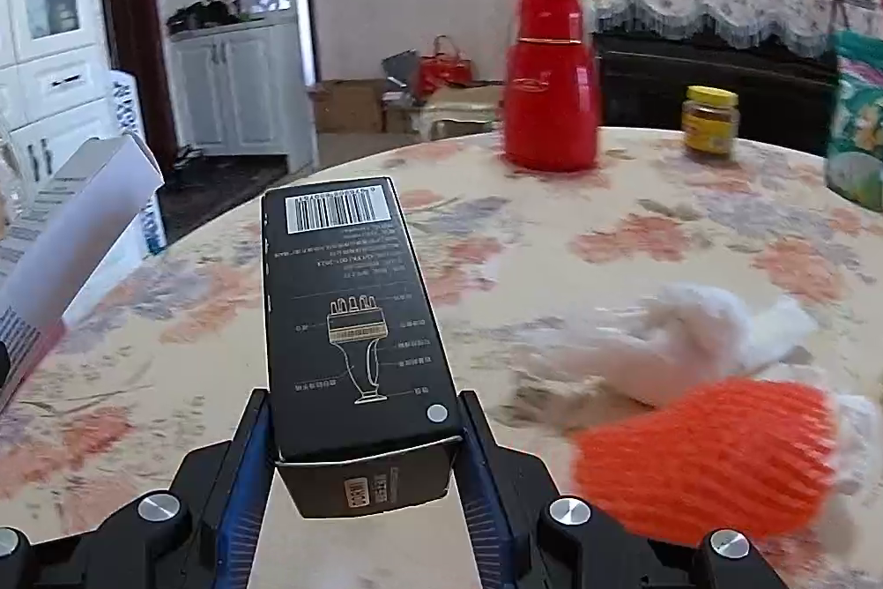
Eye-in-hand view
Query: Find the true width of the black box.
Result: About 3.8 centimetres across.
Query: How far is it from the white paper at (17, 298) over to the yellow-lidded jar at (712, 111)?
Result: Looks like 84.1 centimetres.
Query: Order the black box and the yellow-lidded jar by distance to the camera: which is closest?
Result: Closer: the black box
